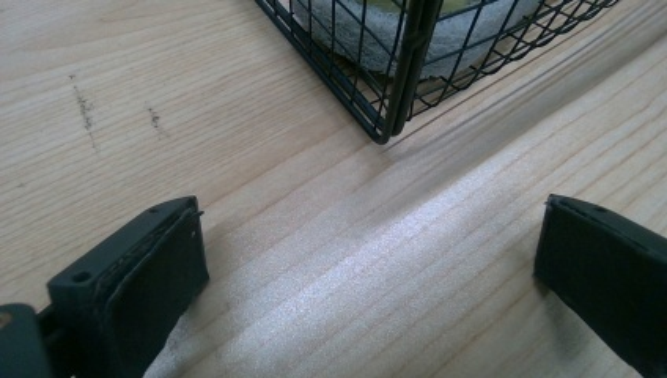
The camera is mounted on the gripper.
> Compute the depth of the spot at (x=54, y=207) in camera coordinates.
roughly 10.7cm
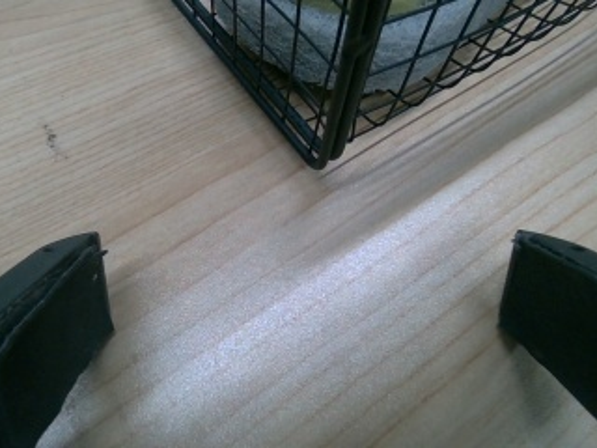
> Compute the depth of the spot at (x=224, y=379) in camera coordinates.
roughly 9.1cm
